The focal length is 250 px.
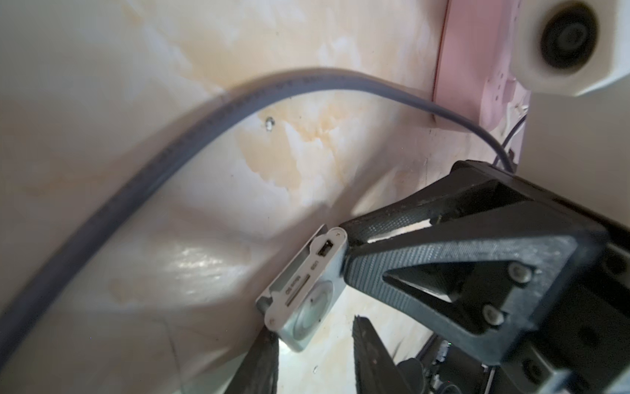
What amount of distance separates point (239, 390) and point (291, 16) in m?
0.093

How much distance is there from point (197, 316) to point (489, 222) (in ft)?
0.340

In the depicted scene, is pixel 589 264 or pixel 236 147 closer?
pixel 236 147

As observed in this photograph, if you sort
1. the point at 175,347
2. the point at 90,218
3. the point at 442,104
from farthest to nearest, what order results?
the point at 442,104 > the point at 175,347 > the point at 90,218

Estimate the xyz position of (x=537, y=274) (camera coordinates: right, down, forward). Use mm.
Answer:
(78, 26, 88)

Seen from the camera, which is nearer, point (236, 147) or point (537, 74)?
point (236, 147)

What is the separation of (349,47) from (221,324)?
0.099m

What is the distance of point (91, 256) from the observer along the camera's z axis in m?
0.049

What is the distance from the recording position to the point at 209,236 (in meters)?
0.068

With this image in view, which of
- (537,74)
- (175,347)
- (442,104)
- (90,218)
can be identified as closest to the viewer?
(90,218)

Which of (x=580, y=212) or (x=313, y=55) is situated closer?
(x=313, y=55)

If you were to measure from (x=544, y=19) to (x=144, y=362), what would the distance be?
0.161 meters

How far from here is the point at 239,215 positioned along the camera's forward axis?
74 millimetres

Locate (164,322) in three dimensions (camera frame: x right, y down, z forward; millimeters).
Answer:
(-39, 31, 65)

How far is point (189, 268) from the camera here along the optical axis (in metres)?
0.066

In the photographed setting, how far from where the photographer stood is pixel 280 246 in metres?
0.090

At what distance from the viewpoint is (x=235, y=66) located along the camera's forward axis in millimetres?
61

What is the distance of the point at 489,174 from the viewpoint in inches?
4.80

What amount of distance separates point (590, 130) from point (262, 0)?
12.2 centimetres

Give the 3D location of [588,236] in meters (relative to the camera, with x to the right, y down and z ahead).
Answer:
(0.092, 0.013, 0.084)

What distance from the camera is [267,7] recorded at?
0.063 meters

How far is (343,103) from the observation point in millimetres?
95

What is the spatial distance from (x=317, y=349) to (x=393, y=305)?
5.3 centimetres
